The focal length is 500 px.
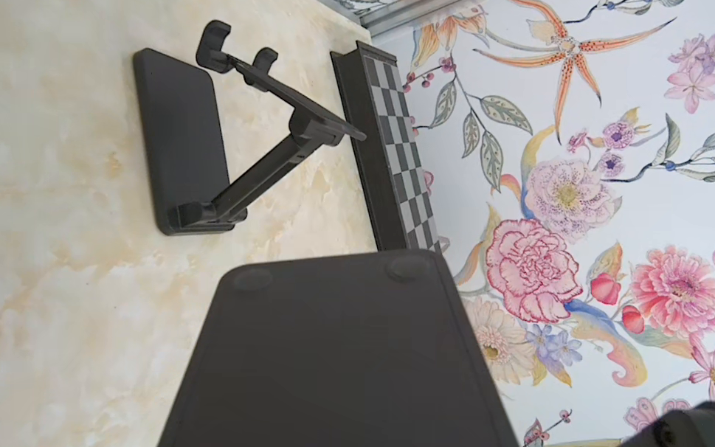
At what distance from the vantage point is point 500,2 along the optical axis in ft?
2.499

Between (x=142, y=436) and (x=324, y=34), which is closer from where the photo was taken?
(x=142, y=436)

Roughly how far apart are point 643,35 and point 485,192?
0.293 meters

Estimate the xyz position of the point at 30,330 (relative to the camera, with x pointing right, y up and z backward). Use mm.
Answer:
(-151, -46, -222)

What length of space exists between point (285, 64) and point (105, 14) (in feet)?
0.727

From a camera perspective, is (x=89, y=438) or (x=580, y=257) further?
(x=580, y=257)

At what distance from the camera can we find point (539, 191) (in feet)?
2.532

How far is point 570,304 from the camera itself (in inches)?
30.52

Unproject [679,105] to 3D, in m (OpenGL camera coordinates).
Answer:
(0.436, 0.151, -0.694)

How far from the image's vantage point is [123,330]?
0.267 m

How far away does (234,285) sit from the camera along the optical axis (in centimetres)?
11.6

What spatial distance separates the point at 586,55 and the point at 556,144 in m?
0.124

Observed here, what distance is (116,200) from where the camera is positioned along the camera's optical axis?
27.8 cm

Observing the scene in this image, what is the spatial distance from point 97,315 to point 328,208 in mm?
298

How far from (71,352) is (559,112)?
70.7cm

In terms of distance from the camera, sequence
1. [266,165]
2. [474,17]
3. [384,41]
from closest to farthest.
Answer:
[266,165] < [474,17] < [384,41]

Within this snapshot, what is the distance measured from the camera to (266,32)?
474 mm

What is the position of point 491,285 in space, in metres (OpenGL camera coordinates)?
(0.213, -0.093, -0.815)

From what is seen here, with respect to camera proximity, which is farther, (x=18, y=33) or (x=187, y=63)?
(x=187, y=63)

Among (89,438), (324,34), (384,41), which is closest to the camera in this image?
(89,438)

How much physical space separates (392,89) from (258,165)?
0.427m

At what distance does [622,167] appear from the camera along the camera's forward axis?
28.66 inches

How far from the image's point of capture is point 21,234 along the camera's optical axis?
0.225 metres
